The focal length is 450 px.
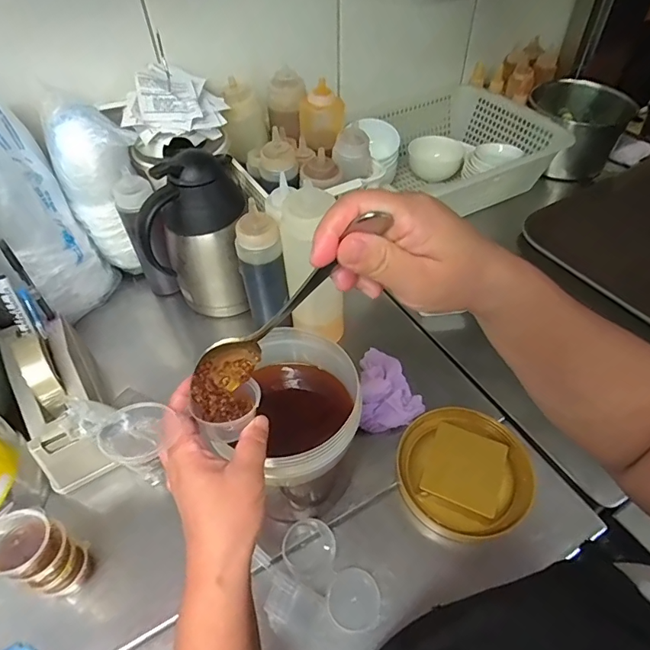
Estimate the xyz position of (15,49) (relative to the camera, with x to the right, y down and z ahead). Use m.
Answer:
(-0.428, -0.382, 0.618)

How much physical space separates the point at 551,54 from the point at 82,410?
1.123 m

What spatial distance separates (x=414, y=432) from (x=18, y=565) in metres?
0.396

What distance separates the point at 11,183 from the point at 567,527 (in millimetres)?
728

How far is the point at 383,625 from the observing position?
0.407 meters

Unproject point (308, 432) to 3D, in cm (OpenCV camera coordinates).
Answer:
(-1.8, 11.7, 48.5)

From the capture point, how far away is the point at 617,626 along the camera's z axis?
0.628ft

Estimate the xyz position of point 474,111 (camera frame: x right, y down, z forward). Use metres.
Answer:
(0.321, -0.459, 0.957)

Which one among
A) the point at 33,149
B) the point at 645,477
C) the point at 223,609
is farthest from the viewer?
the point at 33,149

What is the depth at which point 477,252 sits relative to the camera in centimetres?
23.4

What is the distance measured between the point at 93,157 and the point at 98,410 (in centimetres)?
32.3

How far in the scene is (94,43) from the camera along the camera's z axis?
2.070ft

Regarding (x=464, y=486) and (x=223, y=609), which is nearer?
(x=223, y=609)

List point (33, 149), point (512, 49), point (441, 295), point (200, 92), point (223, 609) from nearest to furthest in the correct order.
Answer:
point (441, 295) < point (223, 609) < point (33, 149) < point (200, 92) < point (512, 49)

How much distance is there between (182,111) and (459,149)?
0.548 m

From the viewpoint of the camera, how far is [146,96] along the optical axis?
0.591 meters

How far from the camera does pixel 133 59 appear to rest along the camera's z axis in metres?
0.628

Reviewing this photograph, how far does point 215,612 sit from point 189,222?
0.446m

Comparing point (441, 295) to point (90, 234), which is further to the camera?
point (90, 234)

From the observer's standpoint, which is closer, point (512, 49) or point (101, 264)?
point (101, 264)

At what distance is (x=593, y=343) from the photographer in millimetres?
273

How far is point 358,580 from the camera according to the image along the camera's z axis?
42.9 cm

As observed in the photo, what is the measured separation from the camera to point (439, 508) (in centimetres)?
46.2
